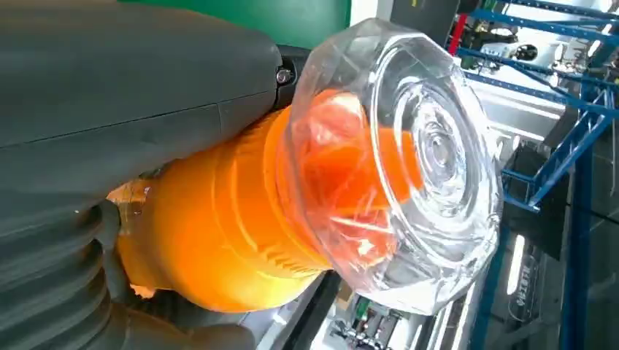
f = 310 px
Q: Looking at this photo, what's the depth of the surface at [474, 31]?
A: Close to 12.7 feet.
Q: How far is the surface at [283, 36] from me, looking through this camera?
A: 1.8 feet.
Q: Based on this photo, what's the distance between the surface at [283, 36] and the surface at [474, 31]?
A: It's about 13.8 feet.
